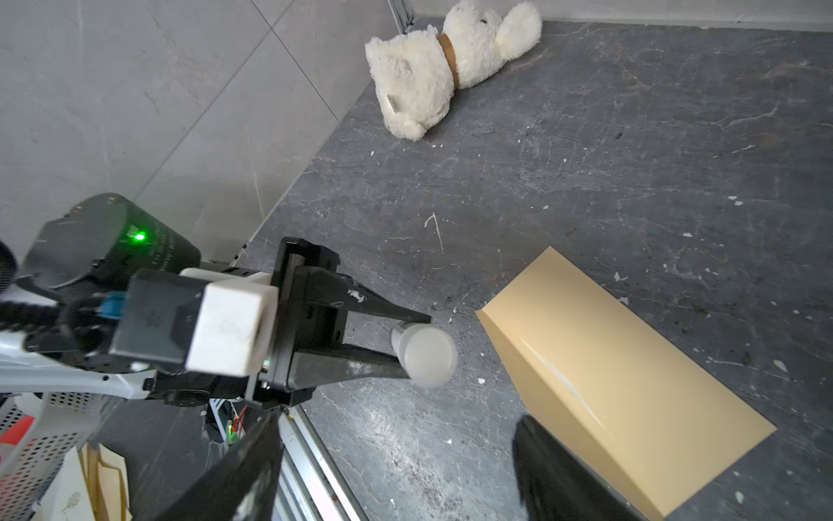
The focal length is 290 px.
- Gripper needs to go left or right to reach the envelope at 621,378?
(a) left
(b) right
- (b) right
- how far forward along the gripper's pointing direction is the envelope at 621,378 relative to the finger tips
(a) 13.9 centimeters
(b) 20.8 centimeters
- (a) 13.9 centimeters
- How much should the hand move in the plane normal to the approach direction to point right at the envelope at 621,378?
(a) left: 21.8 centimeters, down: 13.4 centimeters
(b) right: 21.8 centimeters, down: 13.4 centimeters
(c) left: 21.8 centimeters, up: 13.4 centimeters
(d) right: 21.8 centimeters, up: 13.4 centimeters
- (b) right: 21.8 centimeters, down: 13.4 centimeters
